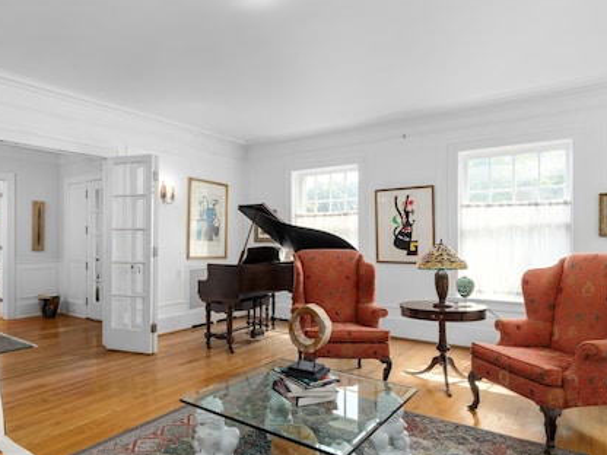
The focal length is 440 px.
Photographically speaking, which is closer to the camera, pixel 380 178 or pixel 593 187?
pixel 593 187

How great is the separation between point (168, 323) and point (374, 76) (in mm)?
3881

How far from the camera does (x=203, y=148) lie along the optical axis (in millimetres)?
6181

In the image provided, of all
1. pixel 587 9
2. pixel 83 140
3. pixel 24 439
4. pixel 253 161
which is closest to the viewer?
pixel 24 439

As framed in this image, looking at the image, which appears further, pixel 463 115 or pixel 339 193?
pixel 339 193

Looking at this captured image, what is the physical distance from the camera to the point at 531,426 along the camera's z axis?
3014 mm

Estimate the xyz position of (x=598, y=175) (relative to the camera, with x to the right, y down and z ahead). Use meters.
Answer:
(2.80, -0.48, 4.65)

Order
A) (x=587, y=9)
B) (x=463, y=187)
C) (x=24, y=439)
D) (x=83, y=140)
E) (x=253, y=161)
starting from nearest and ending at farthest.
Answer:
(x=24, y=439) < (x=587, y=9) < (x=83, y=140) < (x=463, y=187) < (x=253, y=161)

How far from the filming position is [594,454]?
2.69m

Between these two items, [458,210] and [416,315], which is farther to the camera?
[458,210]

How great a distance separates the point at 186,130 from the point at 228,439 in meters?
4.56

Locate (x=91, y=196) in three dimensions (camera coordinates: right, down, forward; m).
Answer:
(-3.31, -0.49, 6.48)

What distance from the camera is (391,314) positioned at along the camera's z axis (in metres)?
5.59

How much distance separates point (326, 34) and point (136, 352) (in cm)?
360

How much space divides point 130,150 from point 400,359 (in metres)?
3.83

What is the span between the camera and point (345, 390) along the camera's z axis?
2.43 meters

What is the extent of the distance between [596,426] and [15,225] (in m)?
7.26

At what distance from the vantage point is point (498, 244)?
513 centimetres

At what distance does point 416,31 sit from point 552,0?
81 centimetres

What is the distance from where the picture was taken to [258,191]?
6813 millimetres

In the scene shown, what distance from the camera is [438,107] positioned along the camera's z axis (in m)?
5.20

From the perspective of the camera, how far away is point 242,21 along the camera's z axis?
10.2 feet

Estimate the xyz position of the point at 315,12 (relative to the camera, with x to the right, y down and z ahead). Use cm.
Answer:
(6, -143, 303)
